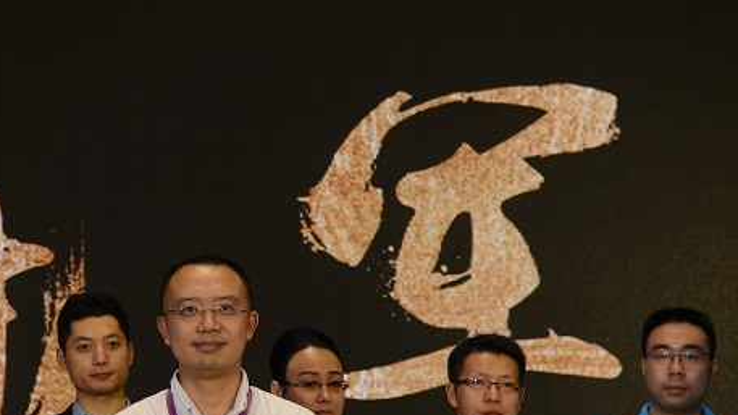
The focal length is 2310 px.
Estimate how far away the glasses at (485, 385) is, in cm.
512.0
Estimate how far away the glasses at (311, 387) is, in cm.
510.0
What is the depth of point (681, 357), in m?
5.099
